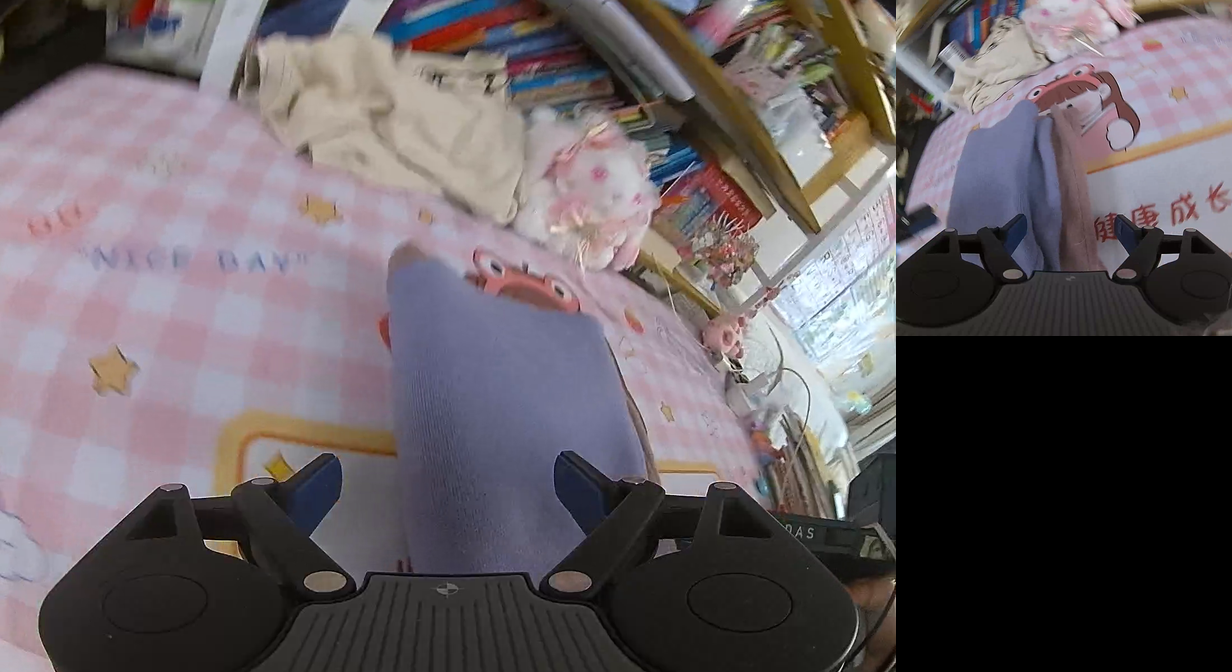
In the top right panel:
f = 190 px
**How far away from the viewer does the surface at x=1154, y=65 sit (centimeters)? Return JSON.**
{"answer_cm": 24.0}

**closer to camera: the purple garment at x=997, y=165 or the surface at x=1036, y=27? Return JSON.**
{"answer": "purple garment at x=997, y=165"}

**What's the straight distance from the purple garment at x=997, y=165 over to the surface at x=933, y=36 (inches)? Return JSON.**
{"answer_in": 19.8}

